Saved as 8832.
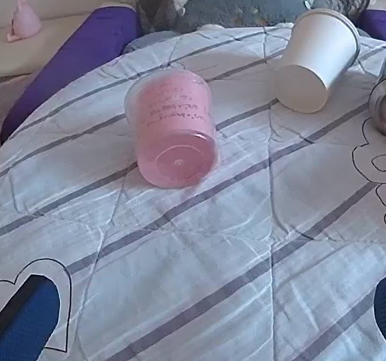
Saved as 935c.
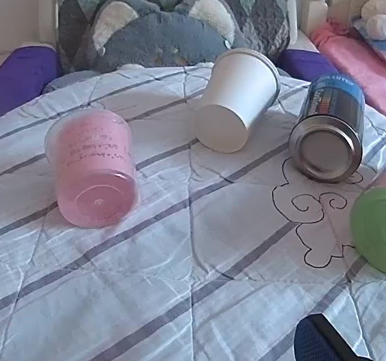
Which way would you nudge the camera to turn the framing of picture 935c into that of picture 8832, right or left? Left.
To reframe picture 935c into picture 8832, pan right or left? Left.
